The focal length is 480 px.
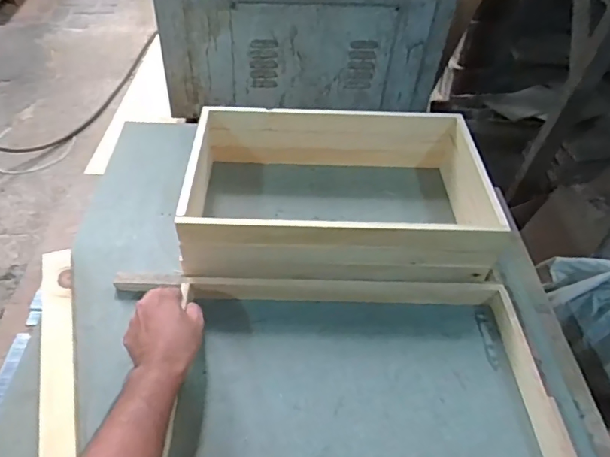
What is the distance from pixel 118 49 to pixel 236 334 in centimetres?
182.0

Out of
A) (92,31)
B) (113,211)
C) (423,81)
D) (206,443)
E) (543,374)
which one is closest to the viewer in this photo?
(206,443)

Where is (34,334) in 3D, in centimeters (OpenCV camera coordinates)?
(-31.0, 12.1, 53.9)

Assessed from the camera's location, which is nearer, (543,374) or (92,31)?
(543,374)

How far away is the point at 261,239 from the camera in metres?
0.56

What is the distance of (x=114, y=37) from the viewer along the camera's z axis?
6.775 feet

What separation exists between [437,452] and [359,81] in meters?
1.14

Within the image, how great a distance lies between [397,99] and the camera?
4.886 ft

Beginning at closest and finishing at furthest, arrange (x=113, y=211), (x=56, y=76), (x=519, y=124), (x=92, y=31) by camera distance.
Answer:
(x=113, y=211) → (x=519, y=124) → (x=56, y=76) → (x=92, y=31)

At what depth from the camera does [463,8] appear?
4.913 ft

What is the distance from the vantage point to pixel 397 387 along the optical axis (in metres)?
0.52

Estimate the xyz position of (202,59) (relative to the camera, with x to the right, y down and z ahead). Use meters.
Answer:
(-0.282, -0.467, 1.305)

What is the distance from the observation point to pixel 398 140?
0.78 metres

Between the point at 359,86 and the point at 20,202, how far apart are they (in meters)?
1.02

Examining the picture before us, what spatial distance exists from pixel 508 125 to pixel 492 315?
0.92 m

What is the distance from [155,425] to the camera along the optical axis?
0.38 m

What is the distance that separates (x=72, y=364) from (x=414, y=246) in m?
0.41

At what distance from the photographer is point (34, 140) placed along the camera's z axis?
152.4cm

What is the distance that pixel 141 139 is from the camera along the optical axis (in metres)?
0.81

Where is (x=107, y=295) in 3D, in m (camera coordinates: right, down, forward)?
(-0.241, 0.082, 0.576)

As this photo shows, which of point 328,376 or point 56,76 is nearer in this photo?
point 328,376

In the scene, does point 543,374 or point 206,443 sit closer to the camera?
point 206,443

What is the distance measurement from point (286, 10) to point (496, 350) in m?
1.00
